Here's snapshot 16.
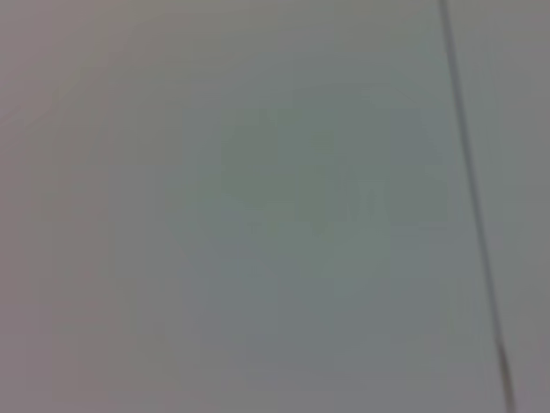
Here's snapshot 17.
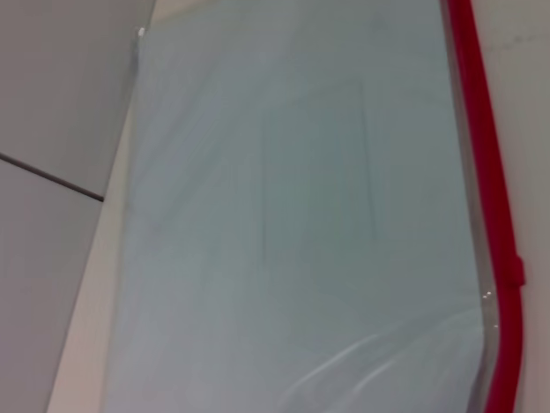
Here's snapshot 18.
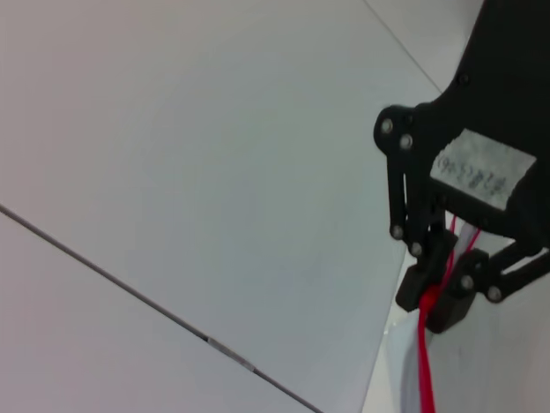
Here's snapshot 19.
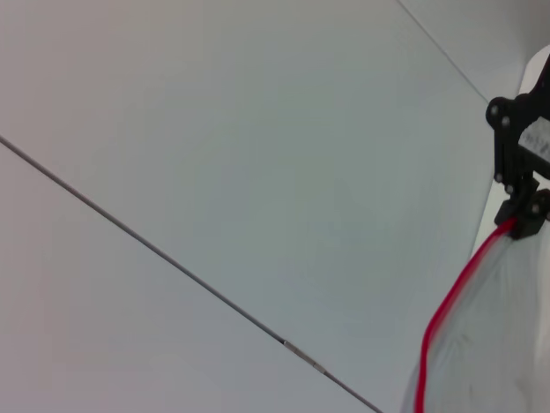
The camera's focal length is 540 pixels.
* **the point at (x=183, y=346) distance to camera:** 37.5 centimeters
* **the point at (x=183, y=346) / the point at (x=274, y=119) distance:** 19.9 centimeters
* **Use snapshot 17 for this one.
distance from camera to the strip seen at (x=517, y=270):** 21.1 centimeters
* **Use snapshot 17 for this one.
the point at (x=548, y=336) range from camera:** 19.8 centimeters
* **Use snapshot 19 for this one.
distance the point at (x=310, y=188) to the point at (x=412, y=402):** 21.1 centimeters
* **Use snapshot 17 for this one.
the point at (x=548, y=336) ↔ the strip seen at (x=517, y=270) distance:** 2.7 centimeters
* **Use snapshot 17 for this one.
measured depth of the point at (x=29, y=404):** 33.3 centimeters
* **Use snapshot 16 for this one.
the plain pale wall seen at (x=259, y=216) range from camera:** 35.2 centimeters
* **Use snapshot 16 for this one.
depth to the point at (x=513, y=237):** 40.3 centimeters
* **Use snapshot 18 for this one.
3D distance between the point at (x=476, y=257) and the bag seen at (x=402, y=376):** 27.7 centimeters
